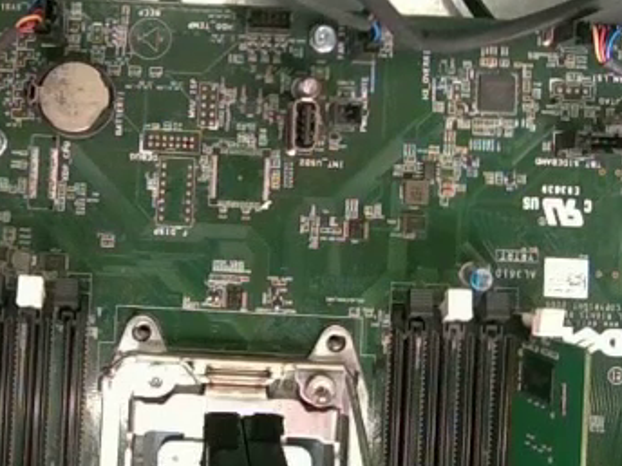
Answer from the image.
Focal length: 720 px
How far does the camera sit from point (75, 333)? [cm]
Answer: Depth: 20.1 centimeters.
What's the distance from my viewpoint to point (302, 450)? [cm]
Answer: Looks like 20.6 centimeters.
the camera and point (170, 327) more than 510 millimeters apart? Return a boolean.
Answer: false
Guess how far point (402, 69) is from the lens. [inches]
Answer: 8.4 inches, roughly.
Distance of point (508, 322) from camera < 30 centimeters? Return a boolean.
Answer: true
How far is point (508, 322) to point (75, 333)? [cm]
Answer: It's about 12.2 centimeters.
